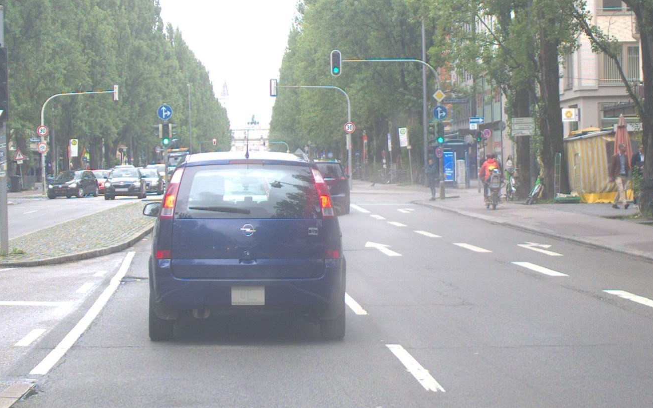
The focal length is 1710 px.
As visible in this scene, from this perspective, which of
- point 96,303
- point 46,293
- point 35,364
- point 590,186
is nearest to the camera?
point 35,364

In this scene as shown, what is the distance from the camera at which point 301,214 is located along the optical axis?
14.1m

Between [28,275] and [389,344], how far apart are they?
9.42 m

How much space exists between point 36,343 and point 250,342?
1.80 metres

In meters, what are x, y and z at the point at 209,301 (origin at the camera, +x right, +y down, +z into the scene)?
(-0.93, 0.77, 13.61)

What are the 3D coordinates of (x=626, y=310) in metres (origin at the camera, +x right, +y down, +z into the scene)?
(3.08, 1.09, 17.68)

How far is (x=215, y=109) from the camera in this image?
68678mm

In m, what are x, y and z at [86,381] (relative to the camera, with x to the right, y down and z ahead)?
(-1.68, 1.24, 11.93)

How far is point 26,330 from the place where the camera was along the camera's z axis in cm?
1561

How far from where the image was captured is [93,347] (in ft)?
45.9

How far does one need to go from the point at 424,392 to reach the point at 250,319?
2956 millimetres

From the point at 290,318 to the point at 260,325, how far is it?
0.68 meters

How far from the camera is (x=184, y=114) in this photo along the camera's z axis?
225 feet

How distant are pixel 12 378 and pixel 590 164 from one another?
1788 inches

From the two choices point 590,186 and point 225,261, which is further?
point 590,186

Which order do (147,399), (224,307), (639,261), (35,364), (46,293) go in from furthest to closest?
(639,261) → (46,293) → (224,307) → (35,364) → (147,399)

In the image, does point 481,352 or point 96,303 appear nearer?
point 481,352

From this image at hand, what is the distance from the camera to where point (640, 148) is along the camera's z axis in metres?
49.2

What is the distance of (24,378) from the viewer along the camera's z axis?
12053 mm

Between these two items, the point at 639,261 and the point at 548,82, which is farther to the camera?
the point at 548,82

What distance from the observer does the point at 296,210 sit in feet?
44.9

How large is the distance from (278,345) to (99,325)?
255cm

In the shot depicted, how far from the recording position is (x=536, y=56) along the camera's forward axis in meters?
57.3
